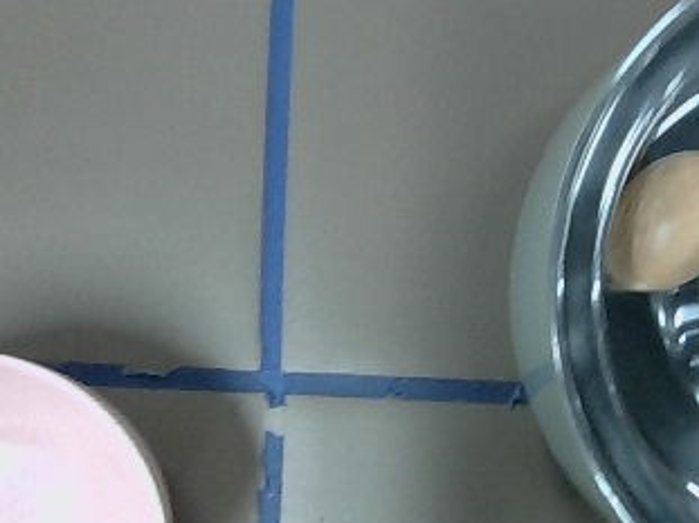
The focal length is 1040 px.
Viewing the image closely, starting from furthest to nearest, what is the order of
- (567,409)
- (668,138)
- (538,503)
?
(538,503) → (668,138) → (567,409)

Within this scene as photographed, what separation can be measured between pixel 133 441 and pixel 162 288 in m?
0.087

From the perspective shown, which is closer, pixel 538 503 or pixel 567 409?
pixel 567 409

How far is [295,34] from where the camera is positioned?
1.598ft

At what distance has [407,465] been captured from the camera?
1.567 ft

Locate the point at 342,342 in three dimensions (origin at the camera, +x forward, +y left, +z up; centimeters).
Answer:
(47.8, 0.3, -3.7)

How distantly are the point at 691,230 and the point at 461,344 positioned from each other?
137 millimetres

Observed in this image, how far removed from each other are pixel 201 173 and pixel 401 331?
116 mm

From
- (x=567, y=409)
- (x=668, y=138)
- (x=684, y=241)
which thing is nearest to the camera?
(x=567, y=409)

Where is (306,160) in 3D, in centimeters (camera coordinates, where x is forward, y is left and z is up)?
(48.5, 1.9, 4.6)

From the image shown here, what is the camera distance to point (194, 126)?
1.616ft

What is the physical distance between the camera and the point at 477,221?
47.6 centimetres

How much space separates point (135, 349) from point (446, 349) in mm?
141

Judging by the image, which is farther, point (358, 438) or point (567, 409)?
point (358, 438)

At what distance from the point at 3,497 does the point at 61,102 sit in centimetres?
17.9

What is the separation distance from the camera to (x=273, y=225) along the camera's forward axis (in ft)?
1.573

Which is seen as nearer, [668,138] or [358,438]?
[668,138]

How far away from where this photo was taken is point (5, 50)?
1.656ft

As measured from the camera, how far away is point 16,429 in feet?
1.533

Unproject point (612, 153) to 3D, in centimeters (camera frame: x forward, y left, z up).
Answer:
(32.4, -8.3, 3.4)

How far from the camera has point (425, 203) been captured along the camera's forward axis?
1.572 feet

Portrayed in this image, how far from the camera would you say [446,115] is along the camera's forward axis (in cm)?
47.9

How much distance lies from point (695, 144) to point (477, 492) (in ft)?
0.611
